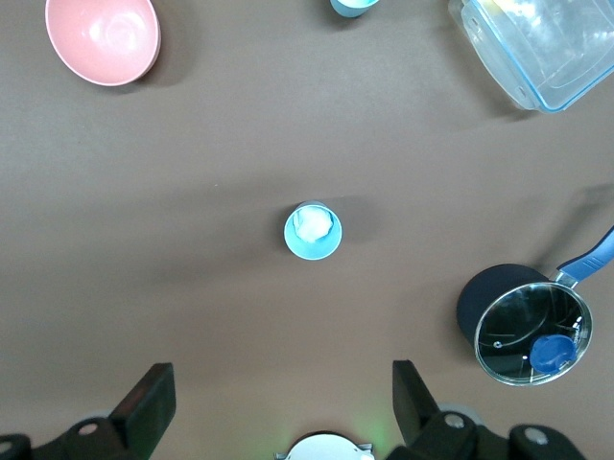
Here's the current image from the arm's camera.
The lateral shift required before the jaws line up with the blue cup at (318,249) is 2.8 cm right.
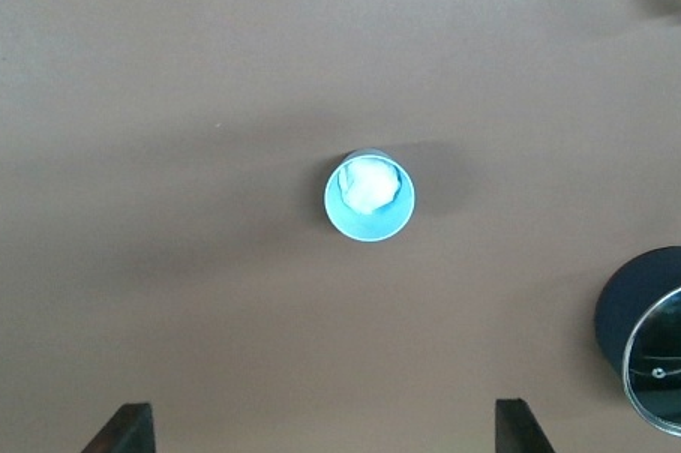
The lateral shift required before the jaws line up with the blue cup at (363,225) is 1.3 cm right.
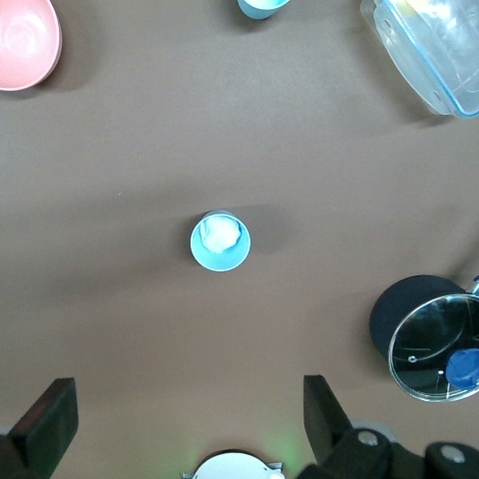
The lateral shift required before the jaws line up with the blue cup at (227,259) is 2.8 cm right.
